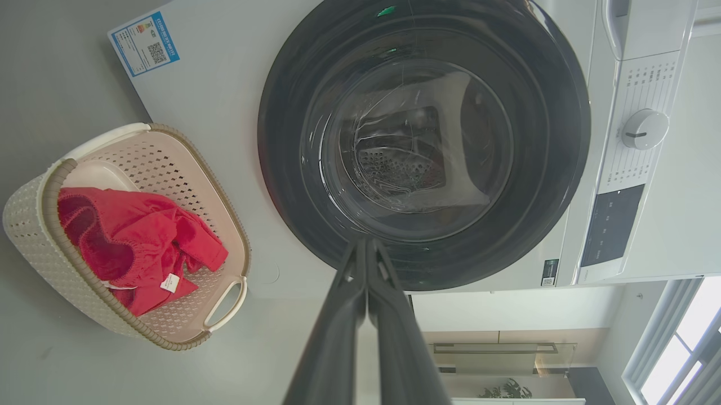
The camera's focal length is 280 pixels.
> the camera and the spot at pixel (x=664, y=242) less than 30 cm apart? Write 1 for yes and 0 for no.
0
